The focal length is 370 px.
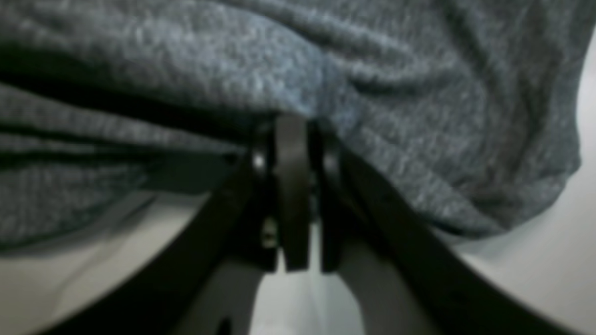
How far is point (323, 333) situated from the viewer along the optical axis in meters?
0.17

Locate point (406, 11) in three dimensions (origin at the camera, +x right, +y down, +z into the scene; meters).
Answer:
(0.050, -0.072, 0.167)

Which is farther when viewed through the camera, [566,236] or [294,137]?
[566,236]

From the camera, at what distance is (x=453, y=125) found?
16.9cm

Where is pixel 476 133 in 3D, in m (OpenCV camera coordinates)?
(0.085, -0.016, 0.171)

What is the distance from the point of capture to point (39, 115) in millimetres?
121

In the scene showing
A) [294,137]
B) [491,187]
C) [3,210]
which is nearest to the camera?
[294,137]

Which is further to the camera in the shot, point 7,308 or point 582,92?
point 582,92

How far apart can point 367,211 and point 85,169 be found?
0.344 feet

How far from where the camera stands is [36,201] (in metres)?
0.13

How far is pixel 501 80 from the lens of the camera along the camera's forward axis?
17.7 centimetres

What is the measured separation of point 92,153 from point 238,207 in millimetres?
78

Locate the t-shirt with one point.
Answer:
(215, 31)

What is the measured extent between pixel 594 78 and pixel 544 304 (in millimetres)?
130

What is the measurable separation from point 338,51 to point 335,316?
0.12 metres

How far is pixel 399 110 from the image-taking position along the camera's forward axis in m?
0.16

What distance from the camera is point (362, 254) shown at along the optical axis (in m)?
0.08

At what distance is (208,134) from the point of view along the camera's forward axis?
0.435ft
